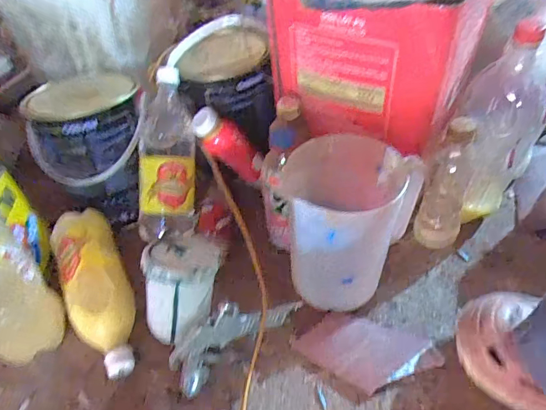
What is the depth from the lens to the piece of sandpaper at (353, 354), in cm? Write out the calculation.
Edge pixels: (301, 334), (413, 372)
Real size across the line of sight ≈ 14.7 cm
Size in pixels = √((413 - 301)² + (372 - 334)²) = 118 px
Focal length ≈ 420 px
Distance = focal length × real size / size in pixels = 420 × 14.7 / 118 = 52.3 cm
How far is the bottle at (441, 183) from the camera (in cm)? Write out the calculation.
Edge pixels: (462, 116), (433, 249)
Real size across the line of sight ≈ 18.9 cm
Size in pixels = √((462 - 433)² + (249 - 116)²) = 136 px
Distance = focal length × real size / size in pixels = 420 × 18.9 / 136 = 58.4 cm
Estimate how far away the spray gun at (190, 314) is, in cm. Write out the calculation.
Edge pixels: (185, 396), (301, 301)
Real size across the line of sight ≈ 18.8 cm
Size in pixels = √((301 - 185)² + (396 - 301)²) = 150 px
Distance = focal length × real size / size in pixels = 420 × 18.8 / 150 = 52.6 cm
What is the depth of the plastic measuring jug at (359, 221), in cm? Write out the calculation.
Edge pixels: (350, 134), (350, 311)
Real size across the line of sight ≈ 22.2 cm
Size in pixels = 311 - 134 = 177 px
Distance = focal length × real size / size in pixels = 420 × 22.2 / 177 = 52.7 cm
